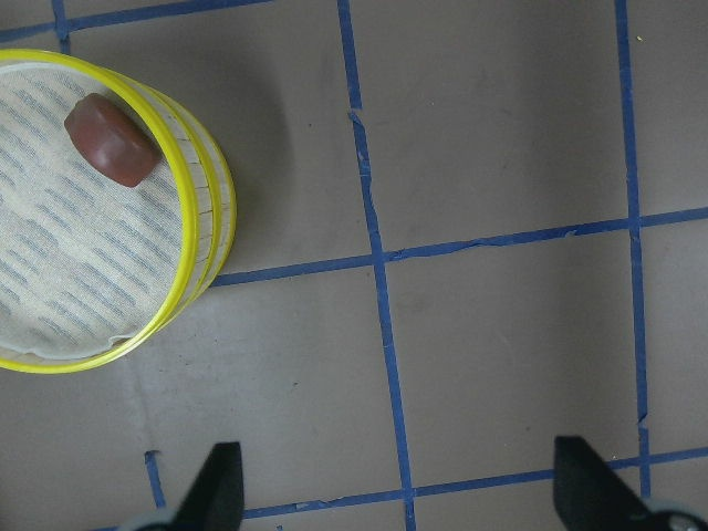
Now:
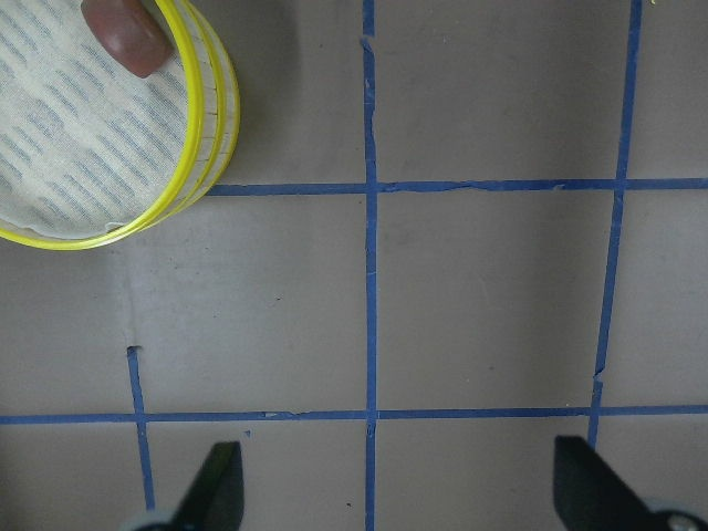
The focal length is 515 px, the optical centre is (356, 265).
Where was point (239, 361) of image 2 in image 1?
[262, 453]
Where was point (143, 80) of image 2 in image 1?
[133, 188]
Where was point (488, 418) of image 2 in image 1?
[532, 482]
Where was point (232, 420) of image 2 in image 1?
[262, 517]
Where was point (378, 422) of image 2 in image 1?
[416, 500]
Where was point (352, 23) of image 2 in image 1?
[338, 99]
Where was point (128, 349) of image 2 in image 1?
[146, 454]
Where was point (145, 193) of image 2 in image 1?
[147, 300]
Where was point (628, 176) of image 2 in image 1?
[642, 213]
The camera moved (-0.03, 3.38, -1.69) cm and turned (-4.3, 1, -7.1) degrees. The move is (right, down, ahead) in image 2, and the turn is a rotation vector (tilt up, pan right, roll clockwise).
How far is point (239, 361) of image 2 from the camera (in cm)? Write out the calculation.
In image 1: (262, 453)
Lens distortion: small
Without the rotation = (262, 453) rotated by (4.3, -1, 7.1) degrees = (235, 398)
Shift in y = 398 - 361 = 37 px
Pixels from centre = 398 - 265 = 133 px
Depth = (focal length * move down - pixels from centre * move ahead) / shift = (515 * 3.38 - 133 * (-1.69)) / 37 = (1740.7 - (-224.77)) / 37 = 1965.47 / 37 = 53.1 cm
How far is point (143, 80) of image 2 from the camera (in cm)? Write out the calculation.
In image 1: (133, 188)
Lens distortion: small
Without the rotation = (133, 188) rotated by (4.3, -1, 7.1) degrees = (132, 119)
Shift in y = 119 - 80 = 39 px
Pixels from centre = 119 - 265 = -146 px
Depth = (focal length * move down - pixels from centre * move ahead) / shift = (515 * 3.38 - (-146) * (-1.69)) / 39 = (1740.7 - 246.74) / 39 = 1493.96 / 39 = 38.3 cm
